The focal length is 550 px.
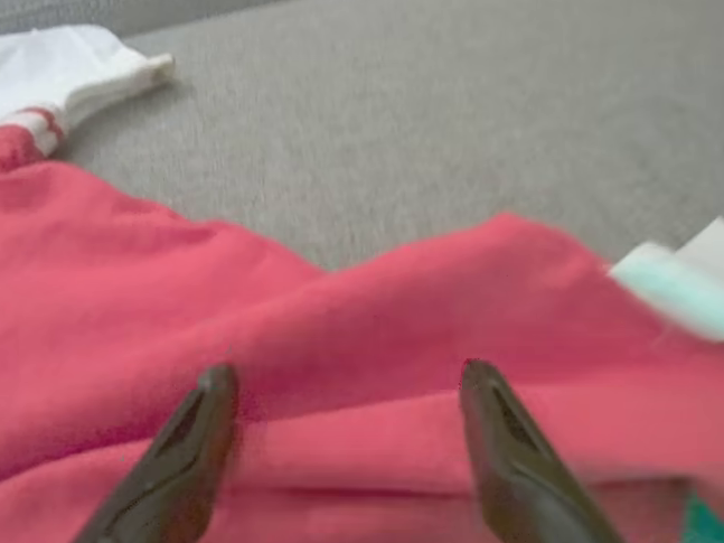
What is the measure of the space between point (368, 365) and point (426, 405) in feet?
0.050

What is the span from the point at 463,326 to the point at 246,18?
0.191m

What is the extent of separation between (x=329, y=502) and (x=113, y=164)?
0.440 ft

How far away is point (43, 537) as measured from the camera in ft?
0.287

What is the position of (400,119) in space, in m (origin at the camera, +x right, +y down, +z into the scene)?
(0.012, -0.048, 0.184)

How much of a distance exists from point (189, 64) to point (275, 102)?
0.049 meters

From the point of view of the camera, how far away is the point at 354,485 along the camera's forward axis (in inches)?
3.82

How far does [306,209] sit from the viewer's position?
0.159m

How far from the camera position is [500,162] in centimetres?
16.7

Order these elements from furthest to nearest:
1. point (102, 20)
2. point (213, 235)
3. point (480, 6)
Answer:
point (102, 20) > point (480, 6) > point (213, 235)

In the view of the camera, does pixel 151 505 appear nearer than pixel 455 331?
Yes

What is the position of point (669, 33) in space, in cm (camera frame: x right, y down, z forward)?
(10.9, -8.4, 20.8)

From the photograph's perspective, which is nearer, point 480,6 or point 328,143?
point 328,143

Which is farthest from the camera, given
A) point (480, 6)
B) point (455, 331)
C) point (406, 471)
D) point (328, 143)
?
point (480, 6)

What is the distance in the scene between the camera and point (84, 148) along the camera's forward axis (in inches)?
7.36

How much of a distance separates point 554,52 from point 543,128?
0.045 metres

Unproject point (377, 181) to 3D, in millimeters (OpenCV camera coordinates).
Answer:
(4, -26, 164)

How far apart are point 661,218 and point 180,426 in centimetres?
13.1

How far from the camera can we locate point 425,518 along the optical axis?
0.097 m

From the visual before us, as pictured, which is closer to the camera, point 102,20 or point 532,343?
point 532,343

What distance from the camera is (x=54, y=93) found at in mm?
194

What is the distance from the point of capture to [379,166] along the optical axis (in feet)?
0.555

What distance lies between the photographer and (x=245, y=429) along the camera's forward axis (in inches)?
4.09
